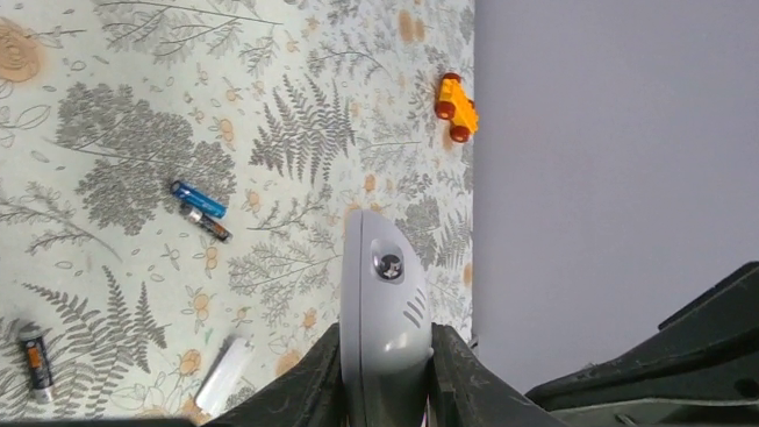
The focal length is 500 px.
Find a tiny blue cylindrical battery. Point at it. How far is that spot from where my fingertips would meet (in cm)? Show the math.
Where the fingertips would meet: pixel (396, 333), depth ≈ 14.9 cm
Tiny blue cylindrical battery: pixel (184, 190), depth ≈ 33.6 cm
Forward = object depth - fingertip depth = 33.6 - 14.9 = 18.7 cm
Right of the fingertips ≈ -14.6 cm
Down from the fingertips ≈ -7.3 cm
Straight-line distance = √(forward² + right² + down²) = √(18.7² + (-14.6)² + (-7.3)²) = 24.8 cm
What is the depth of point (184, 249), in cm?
34.9
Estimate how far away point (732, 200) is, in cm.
71.3
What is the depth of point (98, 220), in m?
0.294
